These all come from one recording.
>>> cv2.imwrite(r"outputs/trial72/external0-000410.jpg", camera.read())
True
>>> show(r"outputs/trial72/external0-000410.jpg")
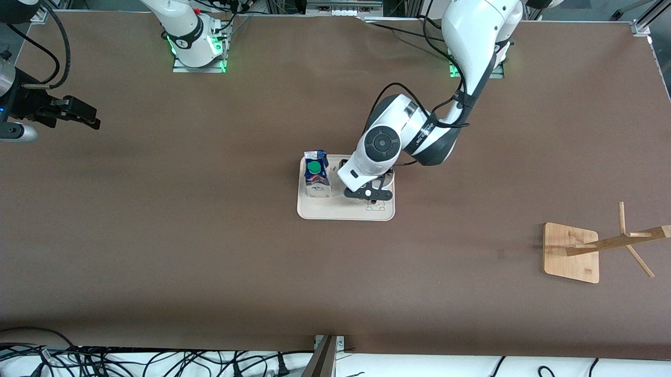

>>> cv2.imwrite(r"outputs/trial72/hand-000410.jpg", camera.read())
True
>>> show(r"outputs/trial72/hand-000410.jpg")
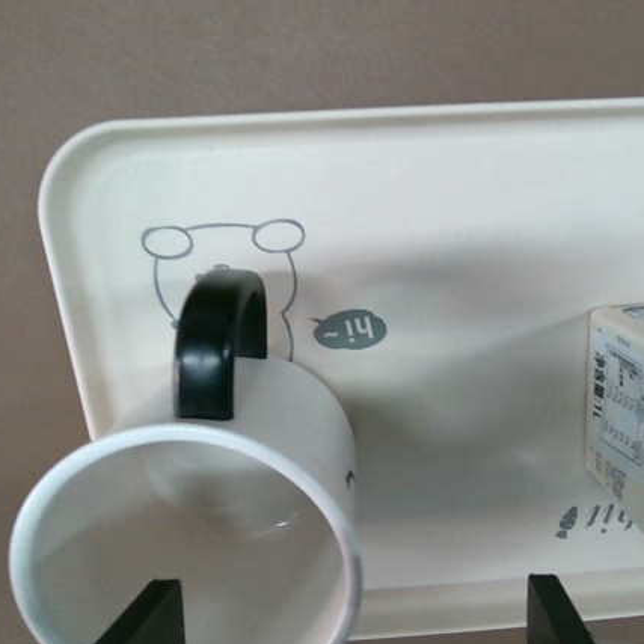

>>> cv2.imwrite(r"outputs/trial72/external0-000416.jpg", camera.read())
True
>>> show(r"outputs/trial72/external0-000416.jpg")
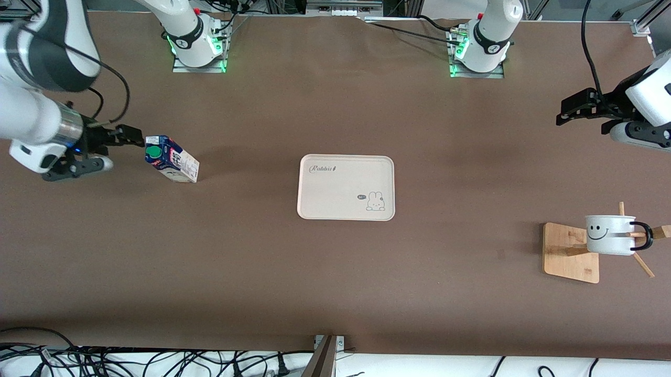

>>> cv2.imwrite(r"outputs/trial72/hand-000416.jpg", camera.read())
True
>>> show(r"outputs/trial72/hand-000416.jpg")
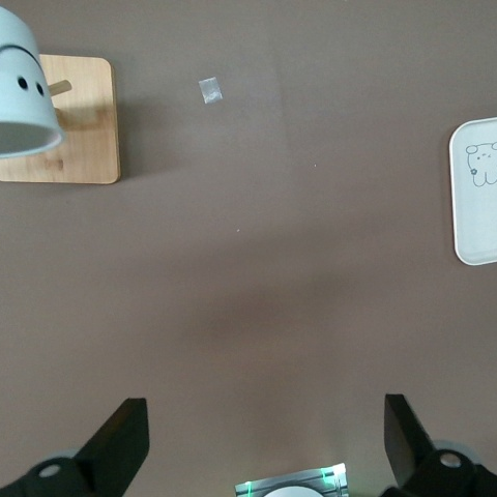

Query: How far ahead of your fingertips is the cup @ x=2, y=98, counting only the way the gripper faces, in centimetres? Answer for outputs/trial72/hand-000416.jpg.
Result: 11.4
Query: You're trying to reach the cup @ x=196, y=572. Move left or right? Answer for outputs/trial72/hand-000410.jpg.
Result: left
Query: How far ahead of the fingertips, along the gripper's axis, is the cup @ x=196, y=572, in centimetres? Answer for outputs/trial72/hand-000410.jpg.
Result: 5.5
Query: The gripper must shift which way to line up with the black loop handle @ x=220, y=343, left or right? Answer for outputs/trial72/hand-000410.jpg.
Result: left
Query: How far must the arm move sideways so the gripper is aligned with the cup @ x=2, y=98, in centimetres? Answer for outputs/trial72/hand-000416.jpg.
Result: 18.4 to the left
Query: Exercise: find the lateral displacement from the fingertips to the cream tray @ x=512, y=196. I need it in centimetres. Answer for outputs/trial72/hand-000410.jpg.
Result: 5.3 to the right
